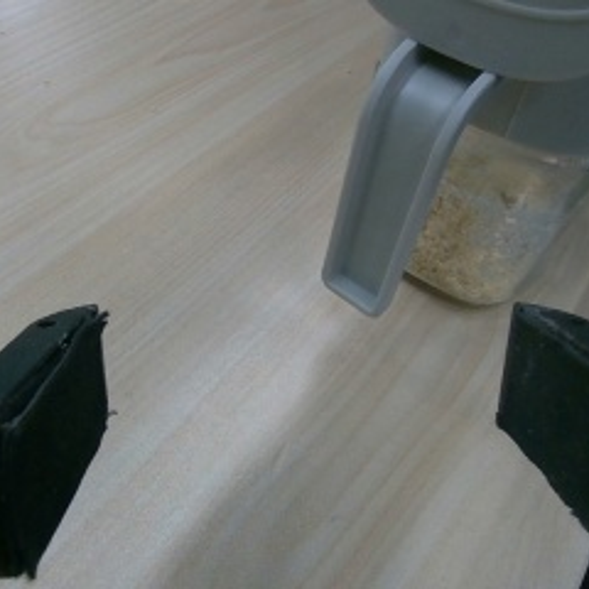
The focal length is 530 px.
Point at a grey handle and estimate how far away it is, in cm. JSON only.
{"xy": [425, 89], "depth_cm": 11.8}
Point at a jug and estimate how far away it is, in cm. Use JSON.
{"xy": [538, 74], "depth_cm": 10.7}
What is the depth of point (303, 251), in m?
0.204
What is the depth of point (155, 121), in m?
0.251
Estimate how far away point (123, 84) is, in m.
0.270
